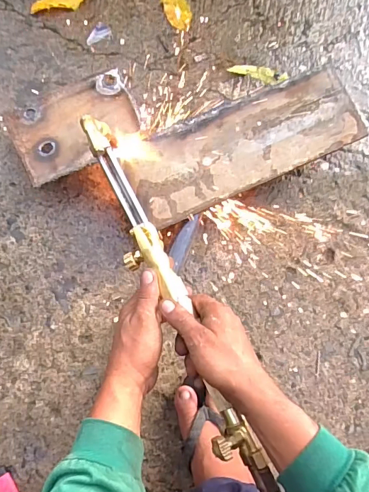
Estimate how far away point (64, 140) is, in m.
0.60
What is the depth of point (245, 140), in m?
0.60
